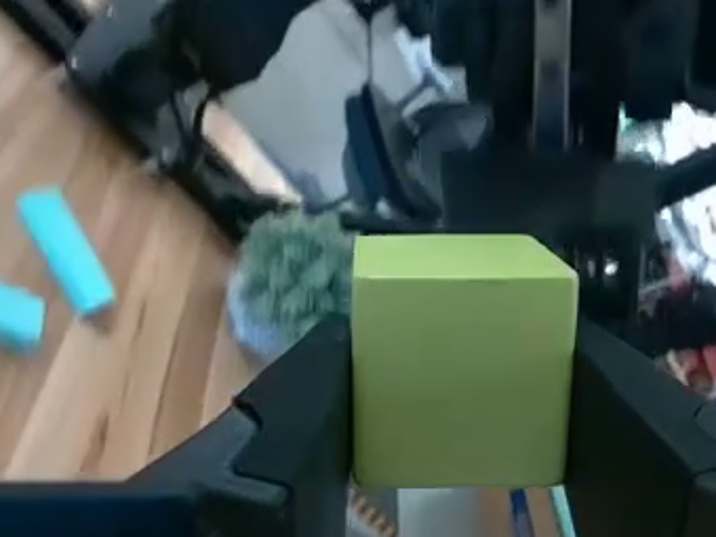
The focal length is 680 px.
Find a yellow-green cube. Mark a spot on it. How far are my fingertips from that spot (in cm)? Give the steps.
Where the fingertips would meet: at (453, 353), depth ≈ 11.0 cm
Yellow-green cube: at (462, 361), depth ≈ 8.9 cm
Forward = object depth − fingertip depth = 8.9 − 11.0 = -2.1 cm
Right of the fingertips ≈ -0.1 cm
Down from the fingertips ≈ -0.3 cm
Straight-line distance = √(forward² + right² + down²) = √((-2.1)² + (-0.1)² + (-0.3)²) = 2.1 cm
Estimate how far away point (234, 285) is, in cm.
61.9
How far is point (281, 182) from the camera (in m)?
0.814
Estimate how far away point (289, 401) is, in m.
0.075
